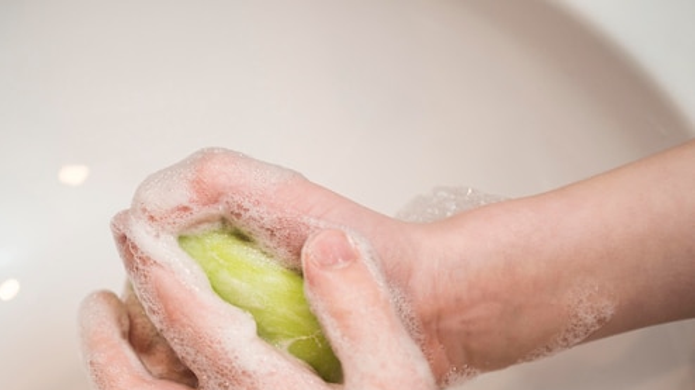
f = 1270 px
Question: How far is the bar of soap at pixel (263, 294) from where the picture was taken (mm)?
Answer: Somewhere near 408 mm.

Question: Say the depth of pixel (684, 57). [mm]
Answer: It's about 426 mm away.

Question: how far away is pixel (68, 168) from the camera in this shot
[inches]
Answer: I'd say 20.2 in.

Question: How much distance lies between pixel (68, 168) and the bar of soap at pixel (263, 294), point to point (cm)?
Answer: About 14.2 cm apart.

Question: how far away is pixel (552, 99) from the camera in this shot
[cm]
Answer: I'd say 46.5 cm.

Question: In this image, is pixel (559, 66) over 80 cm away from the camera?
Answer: No.

